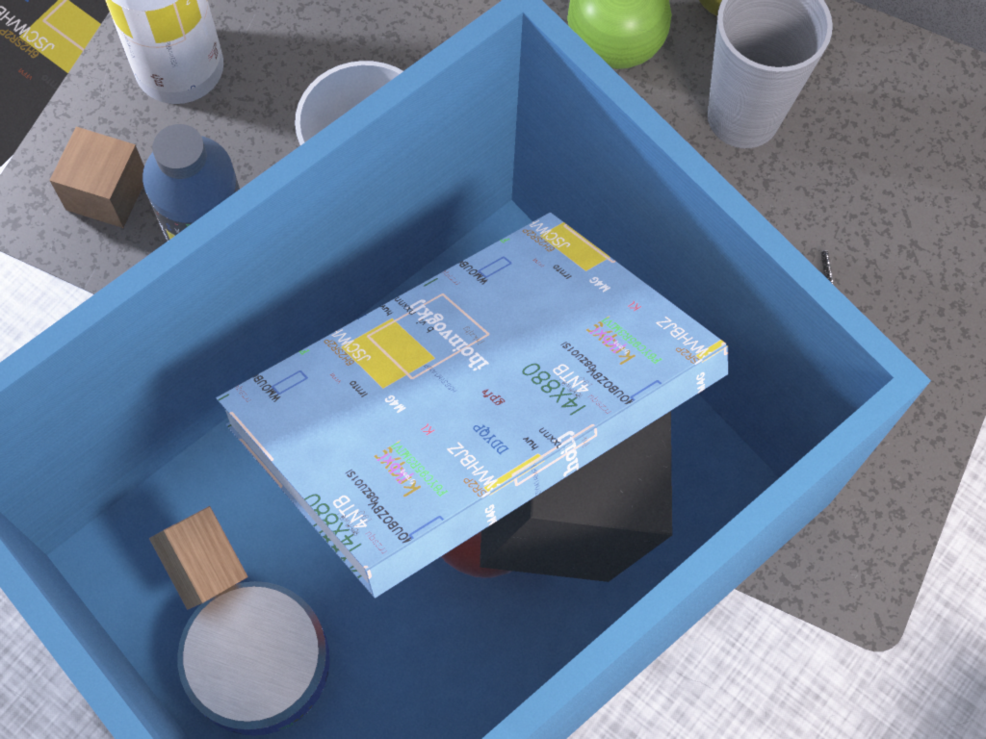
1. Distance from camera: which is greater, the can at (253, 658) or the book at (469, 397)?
can
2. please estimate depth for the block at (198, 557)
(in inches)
33.6
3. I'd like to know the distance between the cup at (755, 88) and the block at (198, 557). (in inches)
17.5
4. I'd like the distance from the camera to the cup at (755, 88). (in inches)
37.1
